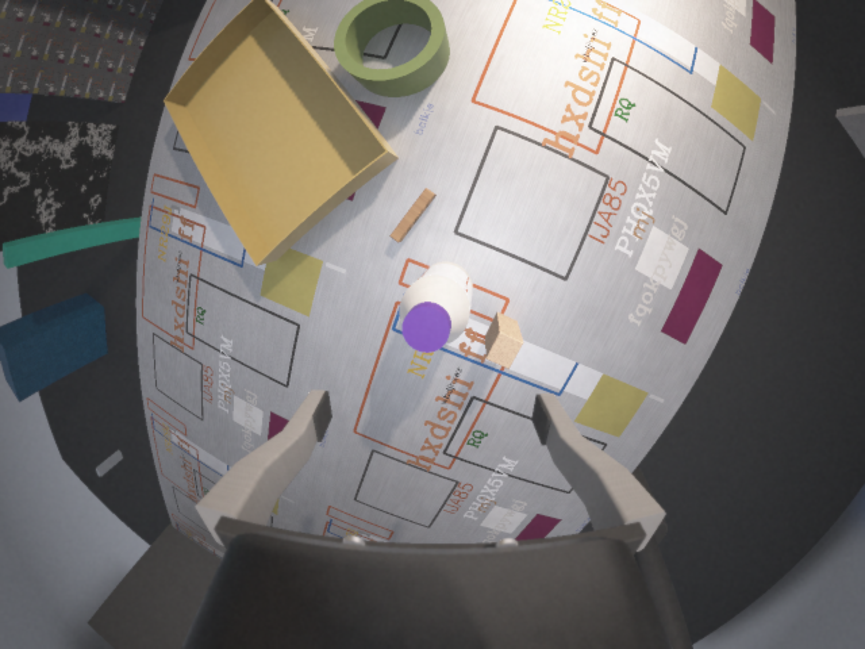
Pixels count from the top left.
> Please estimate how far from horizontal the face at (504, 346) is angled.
Approx. 0°
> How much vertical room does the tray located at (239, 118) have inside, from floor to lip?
Approx. 37 mm
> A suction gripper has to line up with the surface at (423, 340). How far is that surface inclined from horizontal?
Approx. 0°
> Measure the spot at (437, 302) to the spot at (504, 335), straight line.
Approx. 78 mm
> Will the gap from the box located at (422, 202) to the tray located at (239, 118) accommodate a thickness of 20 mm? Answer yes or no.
Yes
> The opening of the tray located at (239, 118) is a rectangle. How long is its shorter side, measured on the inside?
Approx. 167 mm
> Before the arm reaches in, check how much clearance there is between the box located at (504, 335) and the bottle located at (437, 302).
Approx. 29 mm
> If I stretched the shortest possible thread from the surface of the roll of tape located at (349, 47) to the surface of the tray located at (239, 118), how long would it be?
Approx. 15 mm
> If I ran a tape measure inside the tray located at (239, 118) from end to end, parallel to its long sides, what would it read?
Approx. 258 mm
